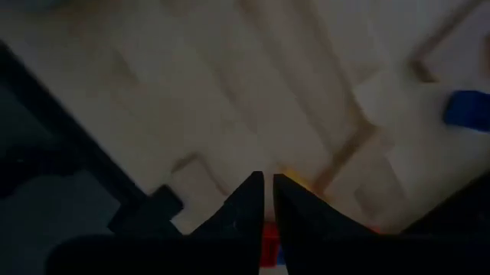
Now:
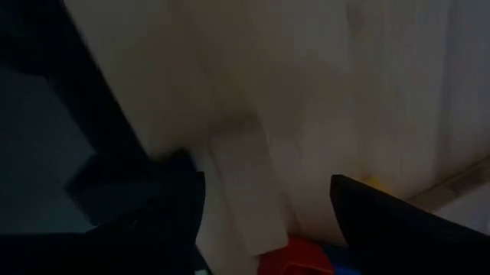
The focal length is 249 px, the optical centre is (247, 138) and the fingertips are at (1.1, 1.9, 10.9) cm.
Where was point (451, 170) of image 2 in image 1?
[338, 148]
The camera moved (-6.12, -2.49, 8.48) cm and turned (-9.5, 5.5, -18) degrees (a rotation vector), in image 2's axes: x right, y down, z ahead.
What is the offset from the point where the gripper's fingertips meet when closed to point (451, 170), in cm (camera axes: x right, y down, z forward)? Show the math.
Same point in image 1: (338, 148)
Lens distortion: small
With the camera's turn undone = (338, 148) rotated by (9.5, -5.5, 18) degrees = (311, 131)
Disparity in x = 311 - 451 = -140 px
Pixels from centre = 311 - 247 = 64 px
Depth = (focal length * move right - pixels from centre * move ahead) / disparity = (249 * (-6.12) - 64 * 8.48) / (-140) = (-1523.88 - 542.72) / (-140) = -2066.6 / (-140) = 14.8 cm
Right of the camera ~ 12.3 cm
Down from the camera ~ 1.9 cm
Offset = (right, down, depth) - fingertips = (12.3, 1.9, 14.8) - (1.1, 1.9, 10.9) = (11.2, 0.0, 3.9) cm
Would the fingertips close on that exact spot? no
